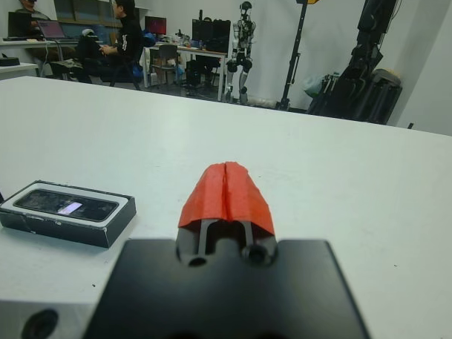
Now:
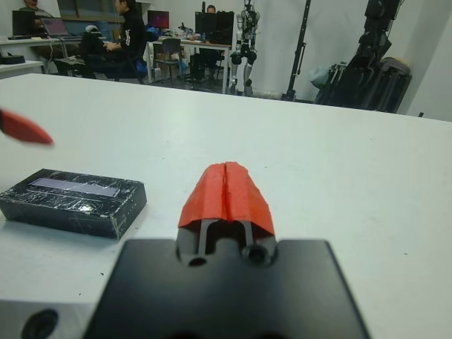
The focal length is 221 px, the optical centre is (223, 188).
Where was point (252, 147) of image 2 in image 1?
[247, 156]
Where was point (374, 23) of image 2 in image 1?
[366, 36]
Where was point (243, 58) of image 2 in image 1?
[239, 66]
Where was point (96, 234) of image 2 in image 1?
[88, 242]
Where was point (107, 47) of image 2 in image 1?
[103, 51]
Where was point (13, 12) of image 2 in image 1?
[9, 13]
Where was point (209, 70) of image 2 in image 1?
[205, 76]
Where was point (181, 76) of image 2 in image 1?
[177, 82]
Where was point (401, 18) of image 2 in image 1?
[393, 32]
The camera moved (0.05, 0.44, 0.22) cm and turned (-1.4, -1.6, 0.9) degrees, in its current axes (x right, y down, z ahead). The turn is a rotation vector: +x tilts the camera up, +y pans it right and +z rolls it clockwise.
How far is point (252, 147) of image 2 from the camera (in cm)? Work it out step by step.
In image 1: (247, 156)
Lens distortion: small
With the camera's turn undone = (247, 156) rotated by (1.4, 1.6, -0.9) degrees = (253, 150)
Shift in y = 150 - 147 = 3 px, too small to triangulate
Estimated depth ≈ 36.2 cm
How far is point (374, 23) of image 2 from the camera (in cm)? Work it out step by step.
In image 1: (366, 36)
Lens distortion: small
With the camera's turn undone = (366, 36) rotated by (1.4, 1.6, -0.9) degrees = (375, 23)
Shift in x = 375 - 374 = 1 px, too small to triangulate
Estimated depth ≈ 137.1 cm
